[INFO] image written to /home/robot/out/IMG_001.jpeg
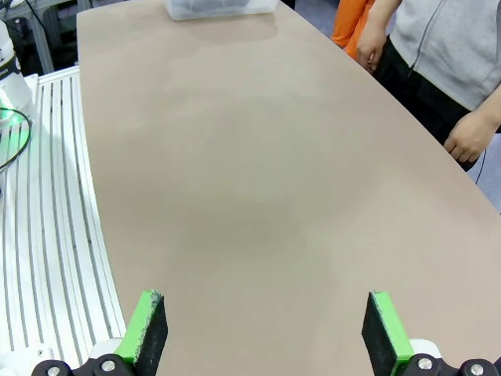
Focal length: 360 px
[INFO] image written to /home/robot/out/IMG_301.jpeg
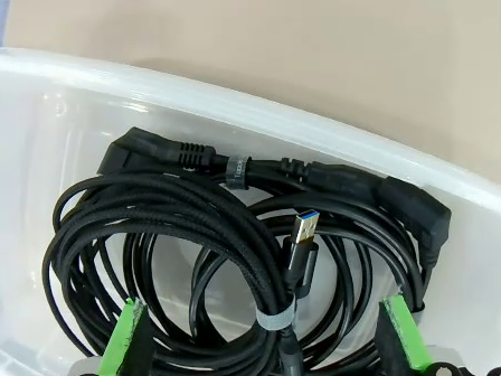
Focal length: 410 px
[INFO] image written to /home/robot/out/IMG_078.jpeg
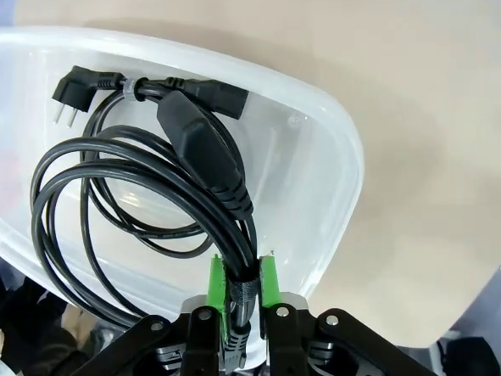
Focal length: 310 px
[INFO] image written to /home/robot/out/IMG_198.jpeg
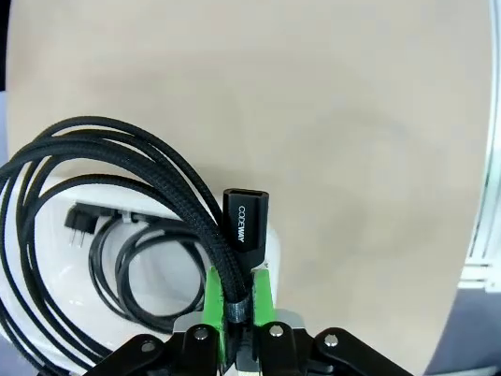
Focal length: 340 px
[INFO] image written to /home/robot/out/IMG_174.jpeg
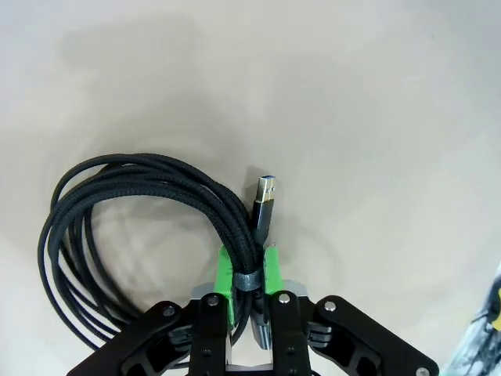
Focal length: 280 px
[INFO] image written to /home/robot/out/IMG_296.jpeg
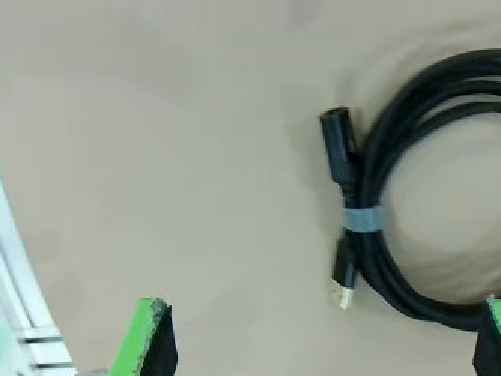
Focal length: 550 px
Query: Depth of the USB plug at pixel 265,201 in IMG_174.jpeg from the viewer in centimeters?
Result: About 13.9cm
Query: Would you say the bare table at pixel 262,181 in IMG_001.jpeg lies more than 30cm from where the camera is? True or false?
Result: True
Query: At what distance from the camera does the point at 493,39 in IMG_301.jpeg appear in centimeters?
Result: About 21.4cm
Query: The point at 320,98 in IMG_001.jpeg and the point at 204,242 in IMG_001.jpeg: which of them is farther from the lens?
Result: The point at 320,98 in IMG_001.jpeg
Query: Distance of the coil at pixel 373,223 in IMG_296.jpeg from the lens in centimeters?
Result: About 23.7cm
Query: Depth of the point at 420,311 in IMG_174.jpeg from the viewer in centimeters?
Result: About 18.2cm
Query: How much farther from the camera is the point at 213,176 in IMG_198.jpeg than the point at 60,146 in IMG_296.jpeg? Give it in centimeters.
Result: 8.4cm
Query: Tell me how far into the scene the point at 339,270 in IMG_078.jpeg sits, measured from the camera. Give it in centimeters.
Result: About 29.4cm
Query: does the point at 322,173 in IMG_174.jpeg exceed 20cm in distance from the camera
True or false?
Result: False
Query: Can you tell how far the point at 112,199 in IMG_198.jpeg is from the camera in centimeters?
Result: About 25.9cm
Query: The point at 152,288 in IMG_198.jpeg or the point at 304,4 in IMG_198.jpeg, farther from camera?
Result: The point at 152,288 in IMG_198.jpeg
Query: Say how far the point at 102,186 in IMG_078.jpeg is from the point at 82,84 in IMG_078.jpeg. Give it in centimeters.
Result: About 10.0cm
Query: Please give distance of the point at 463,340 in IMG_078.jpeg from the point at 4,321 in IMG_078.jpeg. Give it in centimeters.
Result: About 224.1cm
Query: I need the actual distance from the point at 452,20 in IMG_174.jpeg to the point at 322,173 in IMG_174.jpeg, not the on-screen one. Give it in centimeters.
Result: About 13.7cm
